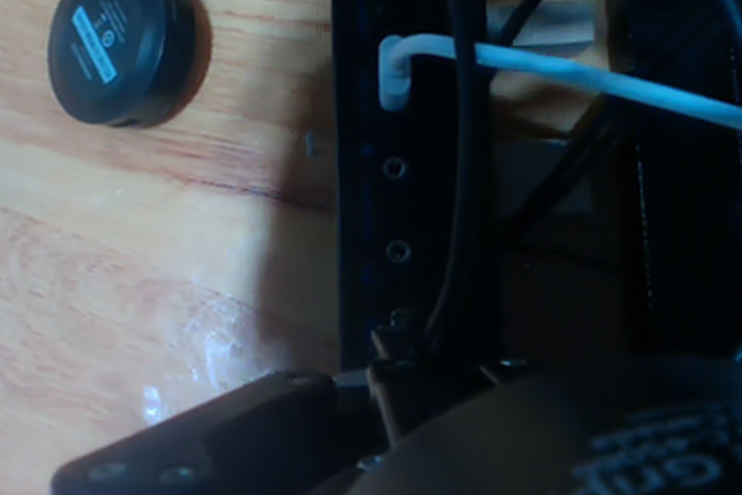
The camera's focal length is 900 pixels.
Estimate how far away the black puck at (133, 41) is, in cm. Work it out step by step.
Real size ≈ 5.2 cm
Endpoints: (52, 31), (194, 49)
Size in the image = √((194 − 52)² + (49 − 31)²) = 143 px
Distance = focal length × real size / size in the image = 900 × 5.2 / 143 = 32.7 cm
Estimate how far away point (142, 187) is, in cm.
33.1
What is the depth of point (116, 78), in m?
0.30
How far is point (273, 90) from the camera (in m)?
0.33
